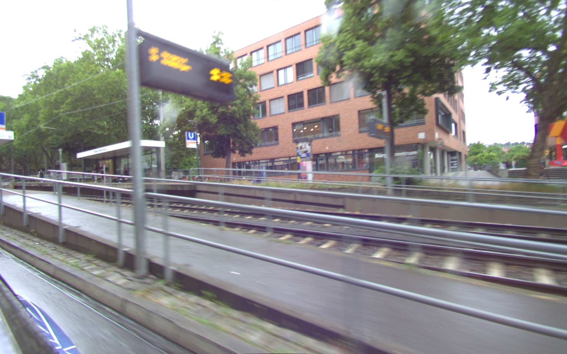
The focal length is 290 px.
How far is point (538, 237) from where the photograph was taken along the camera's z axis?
6.36 m

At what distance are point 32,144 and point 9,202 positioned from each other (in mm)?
39567

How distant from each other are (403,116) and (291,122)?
16154 millimetres

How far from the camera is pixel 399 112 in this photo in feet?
63.0

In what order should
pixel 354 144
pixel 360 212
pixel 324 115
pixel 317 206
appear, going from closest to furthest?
pixel 360 212
pixel 317 206
pixel 354 144
pixel 324 115

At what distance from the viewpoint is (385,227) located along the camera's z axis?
8.13 metres

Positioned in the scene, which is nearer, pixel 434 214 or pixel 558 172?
pixel 434 214

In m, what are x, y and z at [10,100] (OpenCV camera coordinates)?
(-42.60, -11.74, 46.78)

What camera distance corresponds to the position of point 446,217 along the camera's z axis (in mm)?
9520

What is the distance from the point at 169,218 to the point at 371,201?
7.85m

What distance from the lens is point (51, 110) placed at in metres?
31.8

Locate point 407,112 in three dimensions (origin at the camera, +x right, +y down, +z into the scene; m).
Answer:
(8.28, -3.99, 19.03)

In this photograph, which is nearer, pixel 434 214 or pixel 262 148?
pixel 434 214

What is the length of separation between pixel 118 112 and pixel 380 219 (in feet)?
98.2

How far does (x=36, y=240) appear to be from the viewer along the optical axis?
20.8 ft

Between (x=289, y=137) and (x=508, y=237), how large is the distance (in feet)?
92.8

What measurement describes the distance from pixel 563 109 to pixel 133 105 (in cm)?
1894

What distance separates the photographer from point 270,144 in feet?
118

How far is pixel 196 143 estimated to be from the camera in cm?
1994

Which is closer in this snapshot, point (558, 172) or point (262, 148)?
point (558, 172)

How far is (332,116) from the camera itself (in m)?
31.0

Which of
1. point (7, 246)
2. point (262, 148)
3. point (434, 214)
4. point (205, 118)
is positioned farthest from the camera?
point (262, 148)

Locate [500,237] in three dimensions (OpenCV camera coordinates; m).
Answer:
(5.06, 1.36, 6.74)
